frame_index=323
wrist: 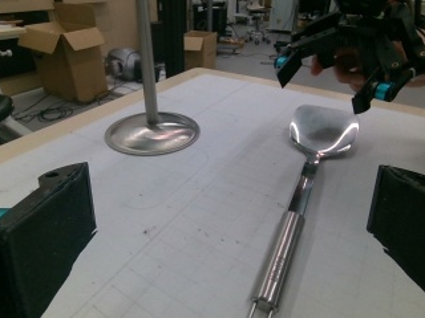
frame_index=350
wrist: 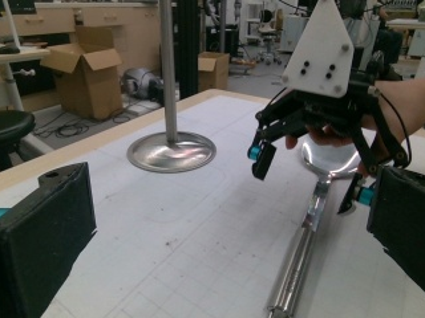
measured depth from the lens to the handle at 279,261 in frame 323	9.5 inches.
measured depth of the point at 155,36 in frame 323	74.6 inches.
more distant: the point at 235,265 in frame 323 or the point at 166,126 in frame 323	The point at 166,126 in frame 323.
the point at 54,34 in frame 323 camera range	72.7 inches.
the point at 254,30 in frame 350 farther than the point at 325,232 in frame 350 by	154.2 inches.
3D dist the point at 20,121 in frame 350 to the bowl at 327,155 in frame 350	45.9 inches.
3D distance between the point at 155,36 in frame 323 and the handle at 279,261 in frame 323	76.2 inches.
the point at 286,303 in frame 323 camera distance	8.6 inches.
